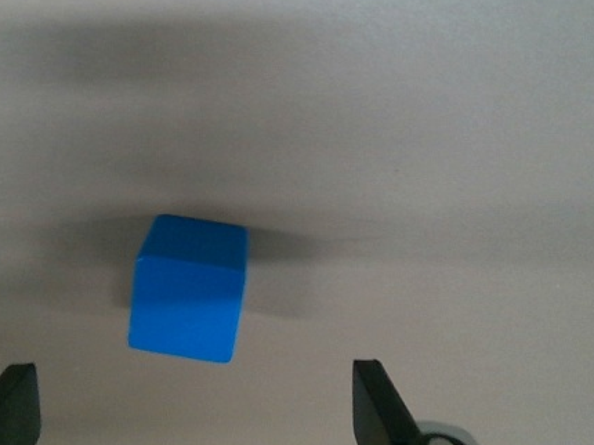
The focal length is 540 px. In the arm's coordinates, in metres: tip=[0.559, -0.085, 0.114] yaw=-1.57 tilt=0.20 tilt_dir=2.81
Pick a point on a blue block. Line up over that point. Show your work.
Blue block: pixel (189, 282)
Spot straight below the gripper: (218, 248)
Offset right in the image ~ -0.012 m
Offset up in the image ~ -0.011 m
Image right, in the arm's axes = (cos(yaw), sin(yaw)) = (cos(-1.57), sin(-1.57)) = (0.001, -1.000)
Image up, in the arm's axes = (-sin(yaw), cos(yaw)) = (1.000, 0.001)
Move = offset right * image right + offset up * image up = -0.012 * (0.001, -1.000) + (-0.011) * (1.000, 0.001) = (-0.011, 0.012) m
Target = tip + move = (0.559, -0.085) + (-0.011, 0.012) = (0.548, -0.073) m
Distance to move = sqrt((-0.011)**2 + 0.012**2) = 0.016 m
Already lined up (within 0.02 m)? 0.016 < 0.02, so yes
